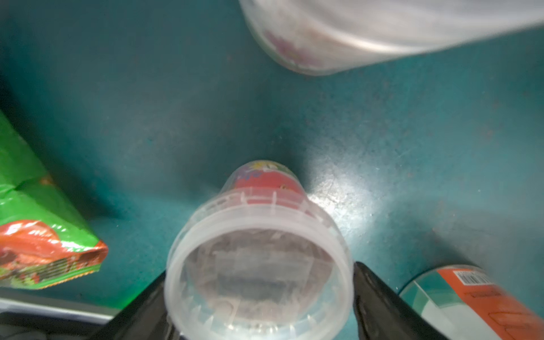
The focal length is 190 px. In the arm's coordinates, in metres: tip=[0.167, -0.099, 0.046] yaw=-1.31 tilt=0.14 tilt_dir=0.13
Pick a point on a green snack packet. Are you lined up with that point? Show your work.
Green snack packet: pixel (51, 249)
Going straight down, the gripper lands at: (267, 220)
Gap right in the image ~ -0.120 m
Gap up in the image ~ 0.003 m
Image right, in the arm's axes = (cos(yaw), sin(yaw)) = (cos(-1.31), sin(-1.31)) = (0.258, -0.966)
Image up, in the arm's axes = (-sin(yaw), cos(yaw)) = (0.966, 0.258)
Move = gap right * image right + gap up * image up = -0.120 * (0.258, -0.966) + 0.003 * (0.966, 0.258) = (-0.028, 0.117) m
Goal = tip + move = (0.167, -0.099) + (-0.028, 0.117) = (0.139, 0.018) m
Length of the move = sqrt((-0.028)**2 + 0.117**2) = 0.120 m
Lined up (within 0.02 m)? 0.120 >= 0.02, so no
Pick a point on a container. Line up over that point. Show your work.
Container: pixel (454, 296)
Going straight down, the gripper lands at: (267, 220)
Gap right in the image ~ 0.129 m
Gap up in the image ~ -0.046 m
Image right, in the arm's axes = (cos(yaw), sin(yaw)) = (cos(-1.31), sin(-1.31)) = (0.258, -0.966)
Image up, in the arm's axes = (-sin(yaw), cos(yaw)) = (0.966, 0.258)
Move = gap right * image right + gap up * image up = 0.129 * (0.258, -0.966) + (-0.046) * (0.966, 0.258) = (-0.011, -0.136) m
Goal = tip + move = (0.167, -0.099) + (-0.011, -0.136) = (0.156, -0.235) m
Length of the move = sqrt((-0.011)**2 + (-0.136)**2) = 0.136 m
Lined up before moving (within 0.02 m)? 0.136 >= 0.02, so no
